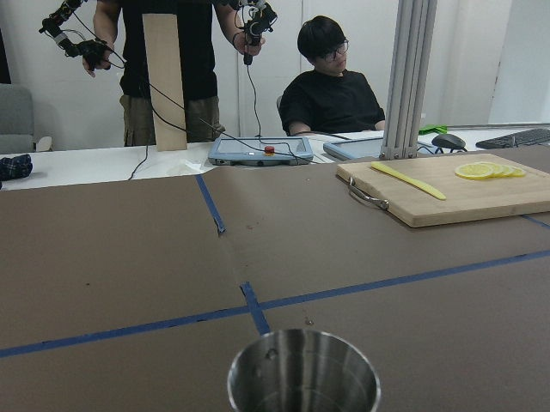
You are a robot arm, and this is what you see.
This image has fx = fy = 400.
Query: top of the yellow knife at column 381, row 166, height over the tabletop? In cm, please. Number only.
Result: 2.7
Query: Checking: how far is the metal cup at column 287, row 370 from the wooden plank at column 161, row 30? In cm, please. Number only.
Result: 119.7
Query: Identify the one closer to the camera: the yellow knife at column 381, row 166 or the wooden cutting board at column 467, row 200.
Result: wooden cutting board
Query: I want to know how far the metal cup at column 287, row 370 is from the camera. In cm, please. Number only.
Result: 15.0
